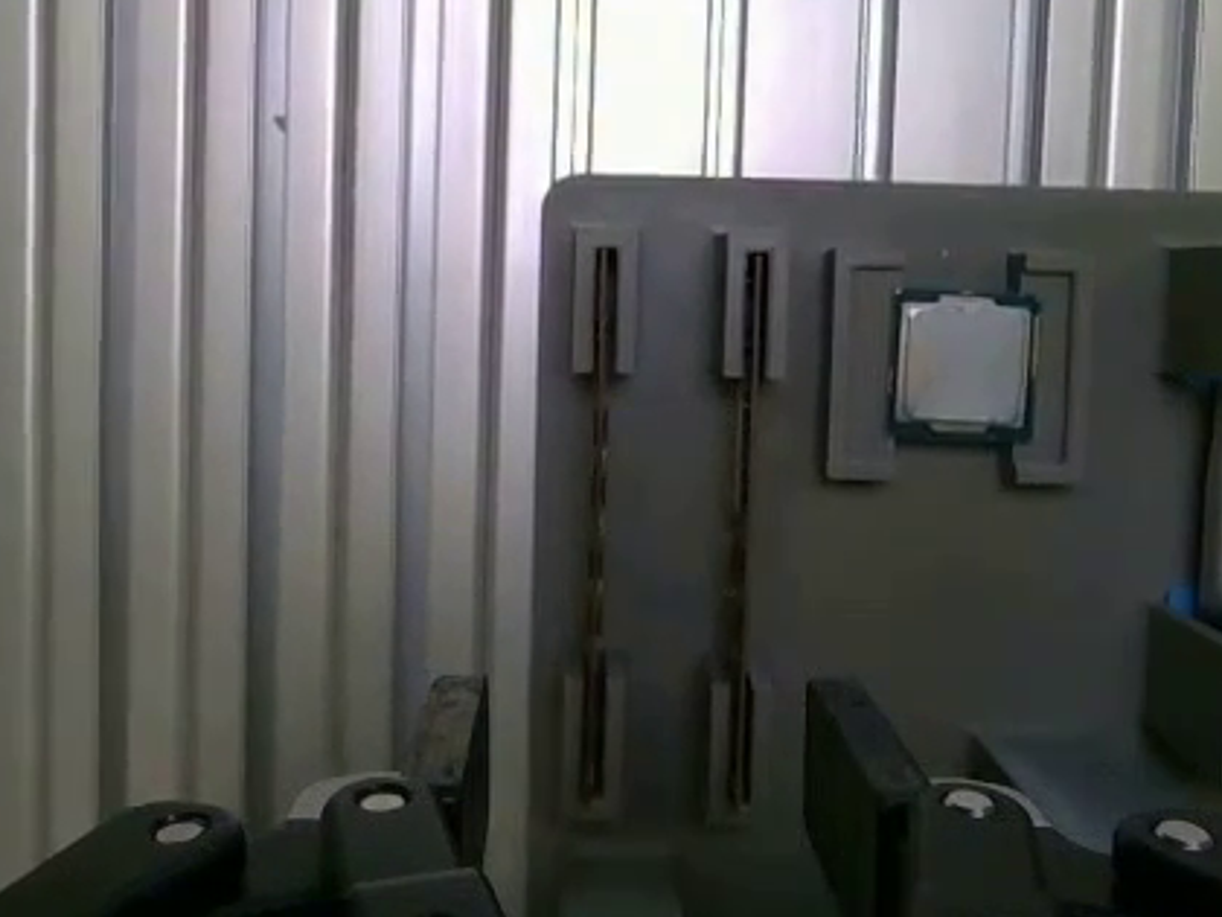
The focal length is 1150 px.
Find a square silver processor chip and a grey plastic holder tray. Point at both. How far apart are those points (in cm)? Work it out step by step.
Square silver processor chip: pixel (961, 347), depth ~ 28.1 cm
Grey plastic holder tray: pixel (981, 580), depth ~ 29.6 cm
Gap in the image plane ~ 6.1 cm
Depth gap = 29.6 - 28.1 = 1.5 cm
Distance = sqrt(gap in the image plane**2 + depth gap**2) = sqrt(6.1**2 + 1.5**2) = 6.3 cm
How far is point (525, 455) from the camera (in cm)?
30.2
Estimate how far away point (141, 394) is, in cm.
30.3
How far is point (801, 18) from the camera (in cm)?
29.6
